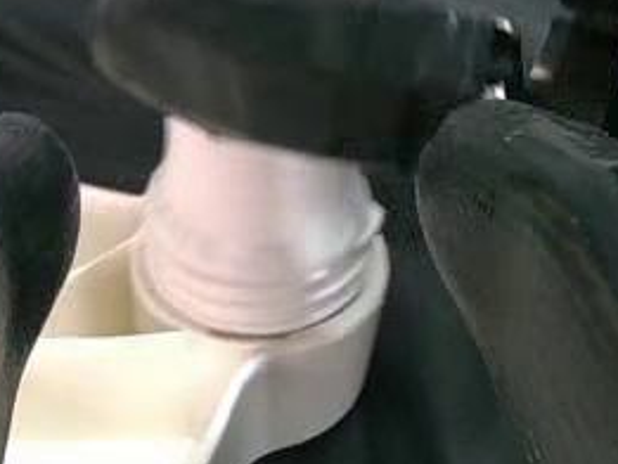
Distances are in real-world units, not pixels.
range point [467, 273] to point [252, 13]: 5.6 centimeters
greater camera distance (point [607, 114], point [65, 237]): point [607, 114]
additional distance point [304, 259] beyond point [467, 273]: 8.7 centimeters
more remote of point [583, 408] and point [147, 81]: point [147, 81]
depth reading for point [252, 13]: 13.3 centimeters
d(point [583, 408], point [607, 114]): 8.8 centimeters
